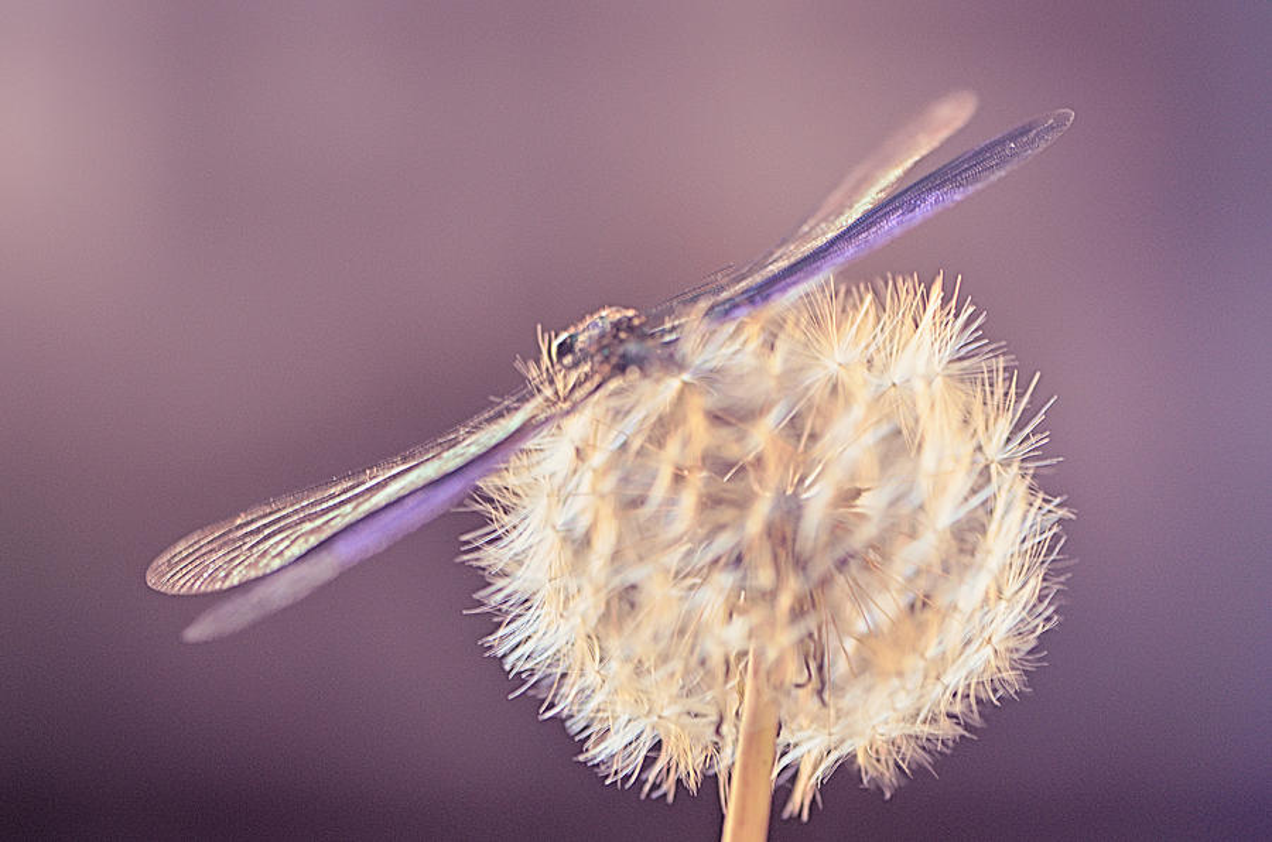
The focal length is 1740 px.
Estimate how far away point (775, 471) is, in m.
0.105
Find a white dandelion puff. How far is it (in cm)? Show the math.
Position in the image: (782, 544)
Edge pixels: (489, 642), (1036, 455)
Size in the image = √((1036 − 489)² + (642 − 455)²) = 578 px
Real size ≈ 3.6 cm
Distance from the camera = focal length × real size / size in the image = 1740 × 3.6 / 578 = 10.8 cm
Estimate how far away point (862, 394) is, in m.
0.108
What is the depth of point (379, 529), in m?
0.098
